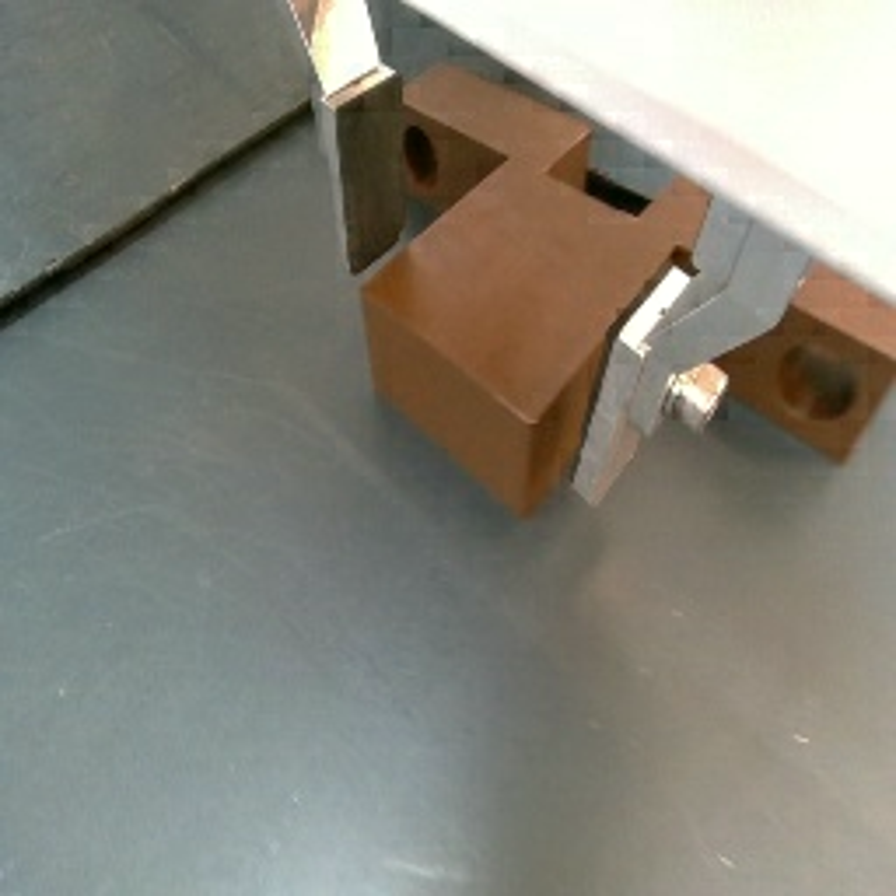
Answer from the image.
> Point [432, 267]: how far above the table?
30 millimetres
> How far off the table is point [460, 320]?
30 millimetres
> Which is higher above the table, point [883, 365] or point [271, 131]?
Point [883, 365]
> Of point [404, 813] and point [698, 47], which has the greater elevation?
Point [698, 47]
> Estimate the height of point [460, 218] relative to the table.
30 millimetres
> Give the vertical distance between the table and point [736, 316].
60 millimetres
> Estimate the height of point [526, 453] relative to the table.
22 millimetres
